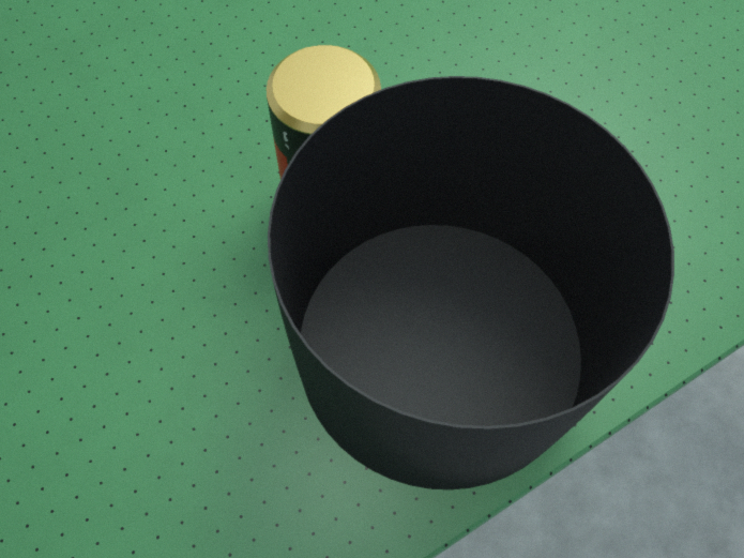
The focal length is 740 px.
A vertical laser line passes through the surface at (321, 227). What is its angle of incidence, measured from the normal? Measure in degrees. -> 88
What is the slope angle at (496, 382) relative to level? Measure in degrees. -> 0
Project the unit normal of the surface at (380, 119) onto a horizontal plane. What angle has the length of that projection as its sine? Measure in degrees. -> 89
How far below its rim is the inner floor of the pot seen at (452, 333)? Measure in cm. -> 14.4
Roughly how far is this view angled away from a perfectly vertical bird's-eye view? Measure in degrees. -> 27
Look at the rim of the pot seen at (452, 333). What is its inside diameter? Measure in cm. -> 18.9
